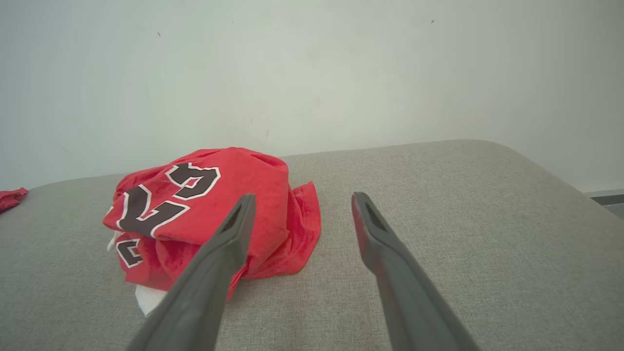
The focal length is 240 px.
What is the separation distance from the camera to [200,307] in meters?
0.061

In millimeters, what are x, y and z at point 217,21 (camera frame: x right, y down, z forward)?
(-200, -360, 481)

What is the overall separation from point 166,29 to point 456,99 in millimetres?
667

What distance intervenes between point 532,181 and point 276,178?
354 millimetres

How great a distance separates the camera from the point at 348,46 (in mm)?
501

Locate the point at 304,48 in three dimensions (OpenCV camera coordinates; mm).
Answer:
(-18, -314, 506)

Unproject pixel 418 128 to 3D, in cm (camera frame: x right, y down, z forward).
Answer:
(26.4, -16.3, 59.0)

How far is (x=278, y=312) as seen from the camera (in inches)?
7.90

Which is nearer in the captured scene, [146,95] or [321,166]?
[321,166]

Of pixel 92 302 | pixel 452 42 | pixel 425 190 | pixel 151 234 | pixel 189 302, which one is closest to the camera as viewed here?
pixel 189 302

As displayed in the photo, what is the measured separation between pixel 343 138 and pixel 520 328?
0.509 metres

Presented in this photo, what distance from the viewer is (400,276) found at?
0.069 m

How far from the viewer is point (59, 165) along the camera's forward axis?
0.664m

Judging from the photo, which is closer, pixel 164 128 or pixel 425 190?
pixel 425 190

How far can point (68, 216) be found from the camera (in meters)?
0.353

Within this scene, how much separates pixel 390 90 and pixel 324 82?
15.5cm

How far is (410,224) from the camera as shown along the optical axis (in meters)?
0.266

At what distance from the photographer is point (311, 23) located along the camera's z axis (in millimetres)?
481

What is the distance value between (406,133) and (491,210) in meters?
0.369

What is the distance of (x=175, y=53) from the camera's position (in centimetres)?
51.3

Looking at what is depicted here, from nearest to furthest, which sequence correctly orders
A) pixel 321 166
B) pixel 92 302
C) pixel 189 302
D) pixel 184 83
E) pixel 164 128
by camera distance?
pixel 189 302
pixel 92 302
pixel 321 166
pixel 184 83
pixel 164 128

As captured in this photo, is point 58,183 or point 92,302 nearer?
point 92,302

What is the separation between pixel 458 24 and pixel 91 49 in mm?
805
